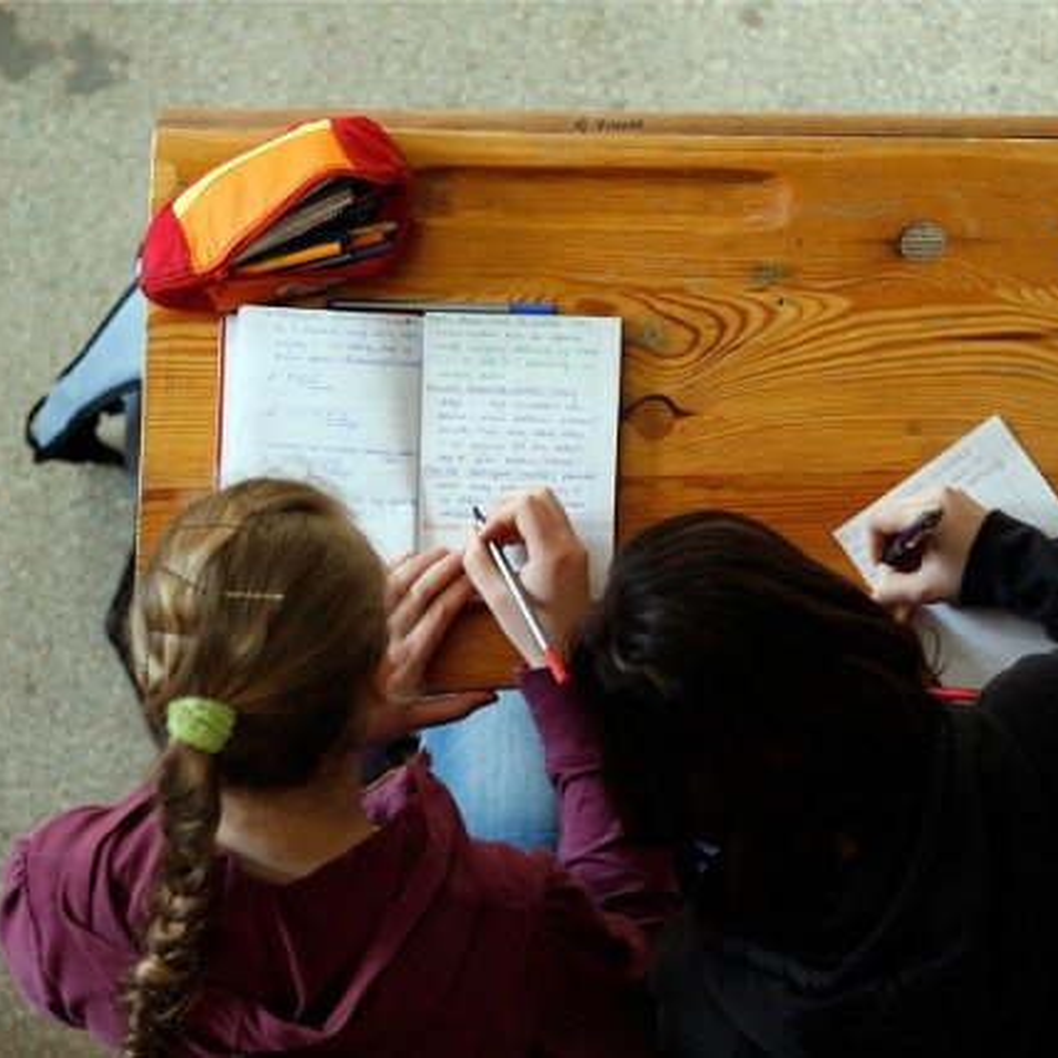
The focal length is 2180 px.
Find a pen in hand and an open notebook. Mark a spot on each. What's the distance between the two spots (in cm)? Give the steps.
Pen in hand: at (524, 603), depth ≈ 153.0 cm
Open notebook: at (427, 415), depth ≈ 158.0 cm
Gap in the image plane ≈ 15.2 cm
Depth gap = 158.0 - 153.0 = 5.0 cm
Straight-line distance = √(gap in the image plane² + depth gap²) = √(15.2² + 5.0²) = 16.0 cm
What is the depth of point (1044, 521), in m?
1.568
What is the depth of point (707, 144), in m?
1.597
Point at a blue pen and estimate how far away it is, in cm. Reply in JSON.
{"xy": [444, 308], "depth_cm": 158.6}
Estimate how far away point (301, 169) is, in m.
1.530
